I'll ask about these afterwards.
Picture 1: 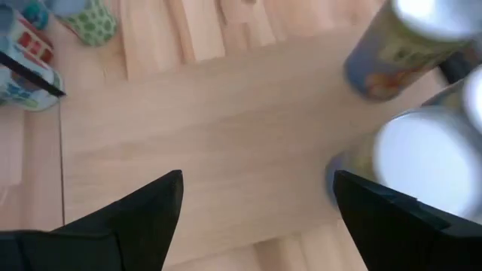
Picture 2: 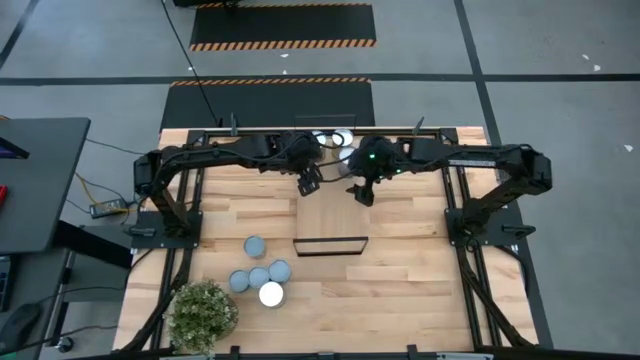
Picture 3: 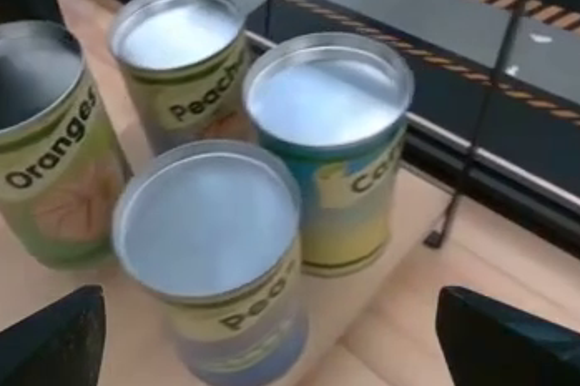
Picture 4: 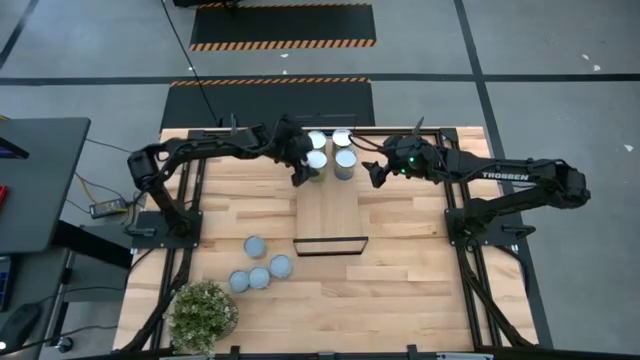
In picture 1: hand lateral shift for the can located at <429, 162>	right 10.0 cm
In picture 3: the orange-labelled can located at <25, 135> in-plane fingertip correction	left 8.7 cm / up 1.1 cm
